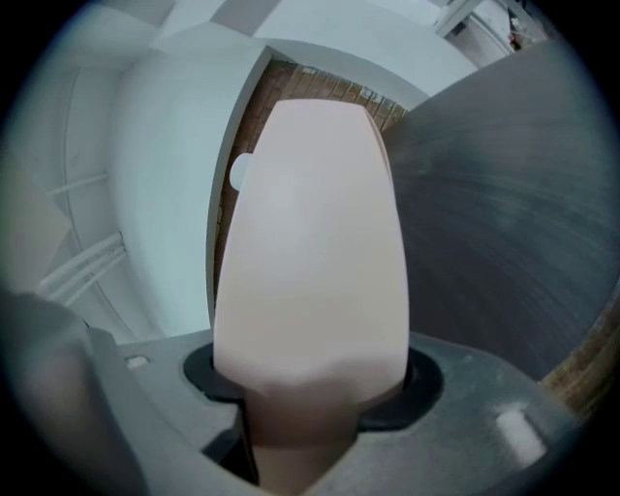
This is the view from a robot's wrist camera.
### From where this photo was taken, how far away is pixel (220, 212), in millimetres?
869 millimetres.

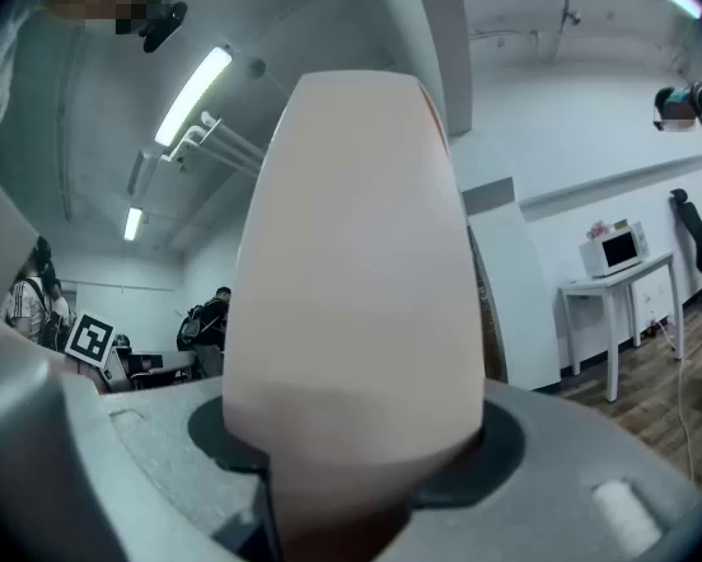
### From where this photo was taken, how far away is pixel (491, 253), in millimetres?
1235 millimetres.

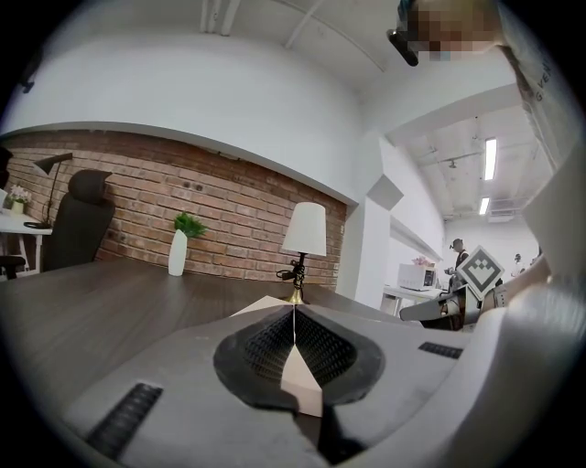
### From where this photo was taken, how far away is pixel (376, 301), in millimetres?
1047 millimetres.

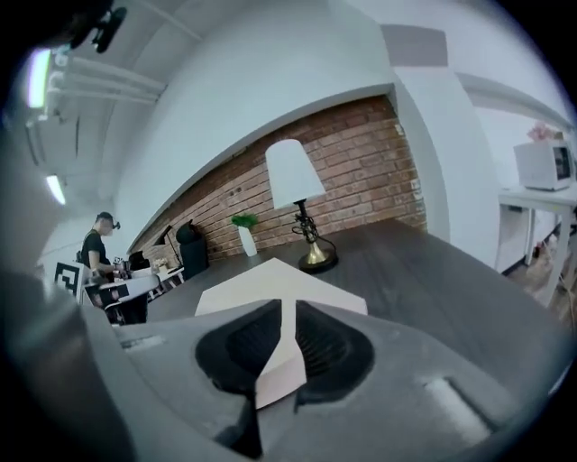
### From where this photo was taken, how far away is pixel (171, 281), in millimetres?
1206 millimetres.

